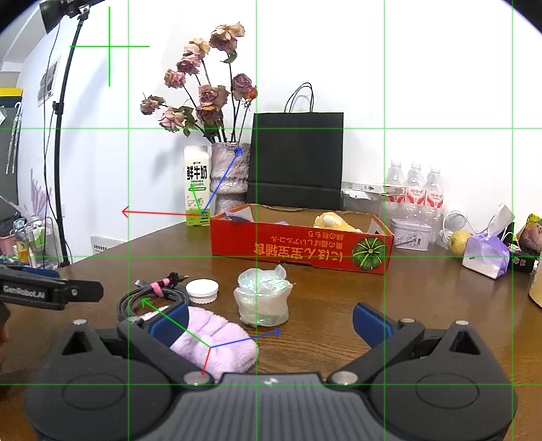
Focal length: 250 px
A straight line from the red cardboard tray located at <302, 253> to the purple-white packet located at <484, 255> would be 41.7 centimeters long.
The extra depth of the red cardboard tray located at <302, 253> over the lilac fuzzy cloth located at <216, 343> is 25.4 centimeters.
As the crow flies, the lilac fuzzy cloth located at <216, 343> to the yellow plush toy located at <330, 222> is 31.9 centimeters.
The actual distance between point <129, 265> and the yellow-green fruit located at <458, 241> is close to 72.5 centimeters.
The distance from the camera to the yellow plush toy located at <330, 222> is 44.1 centimeters.
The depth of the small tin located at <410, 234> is 56.9 centimeters.
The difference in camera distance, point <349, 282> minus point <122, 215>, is -64.4 centimeters.
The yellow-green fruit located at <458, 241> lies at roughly 49.6 centimeters from the camera.
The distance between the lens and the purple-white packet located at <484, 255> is 40.7 centimeters.
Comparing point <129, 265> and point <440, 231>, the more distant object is point <440, 231>.
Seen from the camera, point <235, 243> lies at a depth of 46.0 centimeters.
